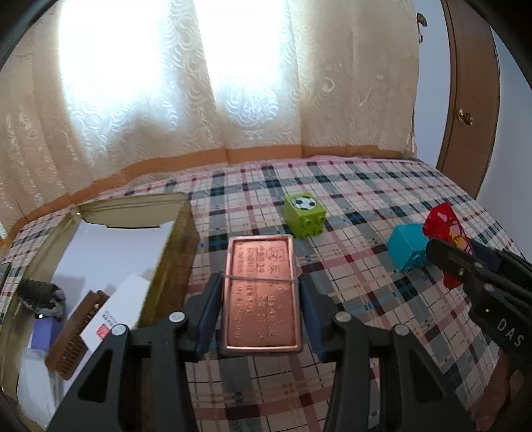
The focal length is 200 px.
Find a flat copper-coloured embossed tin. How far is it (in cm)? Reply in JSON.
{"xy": [260, 294], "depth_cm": 10.4}
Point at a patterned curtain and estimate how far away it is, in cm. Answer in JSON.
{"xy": [199, 100], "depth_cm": 26.6}
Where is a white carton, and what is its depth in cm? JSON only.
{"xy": [113, 316], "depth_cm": 10.9}
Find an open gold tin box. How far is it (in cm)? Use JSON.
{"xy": [173, 253], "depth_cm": 14.5}
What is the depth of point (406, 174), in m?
0.341
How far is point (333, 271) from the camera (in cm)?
17.7
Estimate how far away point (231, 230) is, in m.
0.227
